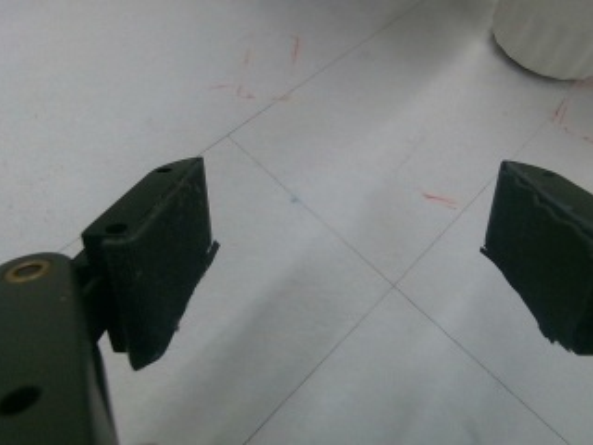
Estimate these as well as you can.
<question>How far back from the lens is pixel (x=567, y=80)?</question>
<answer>Estimated at 18.7 centimeters.</answer>
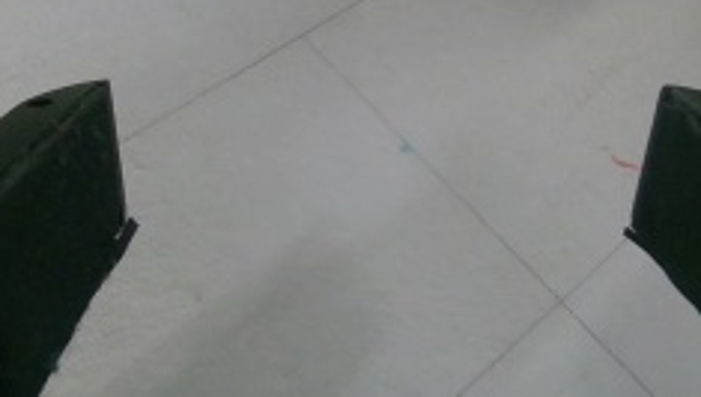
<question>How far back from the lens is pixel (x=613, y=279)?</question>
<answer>Estimated at 14.8 centimeters.</answer>
